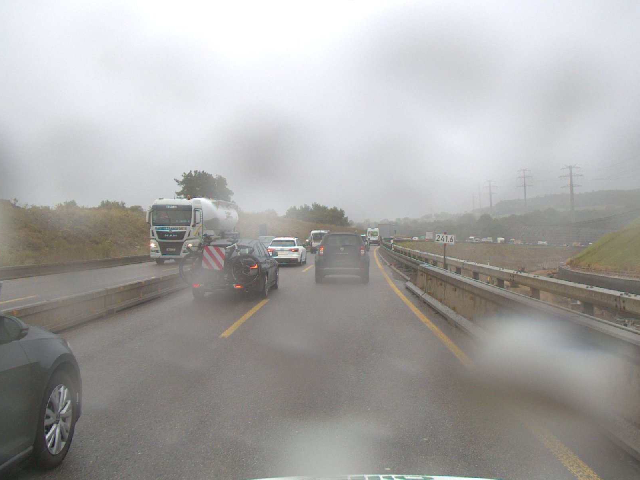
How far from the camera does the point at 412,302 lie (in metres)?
15.0

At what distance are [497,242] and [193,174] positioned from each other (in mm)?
7811

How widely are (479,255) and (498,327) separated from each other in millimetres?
8384

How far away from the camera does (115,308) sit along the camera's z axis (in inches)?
540

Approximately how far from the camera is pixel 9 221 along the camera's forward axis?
34.3ft

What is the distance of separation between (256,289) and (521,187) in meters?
7.17

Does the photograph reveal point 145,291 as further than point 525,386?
Yes

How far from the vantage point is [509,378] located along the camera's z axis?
22.9 ft

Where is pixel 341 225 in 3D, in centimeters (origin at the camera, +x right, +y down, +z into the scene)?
(68, -44, 2048)

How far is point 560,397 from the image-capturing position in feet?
19.5

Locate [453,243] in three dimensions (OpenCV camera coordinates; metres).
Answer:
(3.48, 0.10, 16.78)

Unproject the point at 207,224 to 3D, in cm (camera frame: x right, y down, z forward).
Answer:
(-664, -88, 3828)

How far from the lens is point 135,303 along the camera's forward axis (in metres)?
14.0

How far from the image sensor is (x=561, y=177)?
16106 millimetres

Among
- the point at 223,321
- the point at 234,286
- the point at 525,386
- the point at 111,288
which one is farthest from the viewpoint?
the point at 234,286

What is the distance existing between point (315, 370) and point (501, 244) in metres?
10.2

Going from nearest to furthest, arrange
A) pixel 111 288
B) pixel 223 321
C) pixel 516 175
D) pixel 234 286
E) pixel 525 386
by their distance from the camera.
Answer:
1. pixel 525 386
2. pixel 223 321
3. pixel 111 288
4. pixel 234 286
5. pixel 516 175

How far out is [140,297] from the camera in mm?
14067

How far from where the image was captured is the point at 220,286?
14301 mm

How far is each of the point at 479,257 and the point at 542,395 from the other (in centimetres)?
1031

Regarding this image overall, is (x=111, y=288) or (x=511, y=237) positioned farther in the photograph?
(x=511, y=237)

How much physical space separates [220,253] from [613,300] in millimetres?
9408

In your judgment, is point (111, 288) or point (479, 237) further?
point (479, 237)
